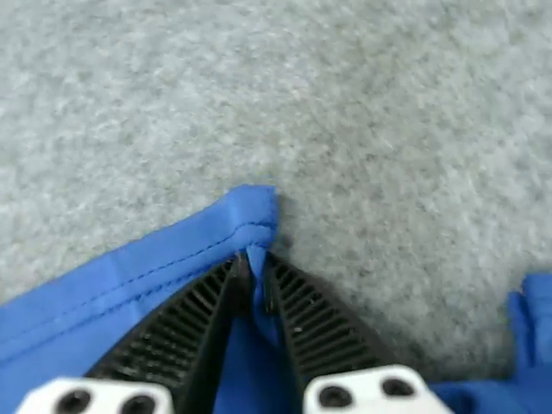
In this image, the depth of the point at (x=348, y=372) is roughly 8.3 centimetres.
A straight line from the point at (x=90, y=393) to the point at (x=298, y=388) would be 4.0 centimetres long.
The 3D distance between the point at (x=348, y=372) and the point at (x=183, y=388) comes to 3.4 centimetres.
Between the point at (x=314, y=317) and the point at (x=297, y=98), the distance is 8.7 centimetres.
In terms of distance to the camera, between the point at (x=314, y=317) and the point at (x=451, y=261) the larger belongs to the point at (x=451, y=261).
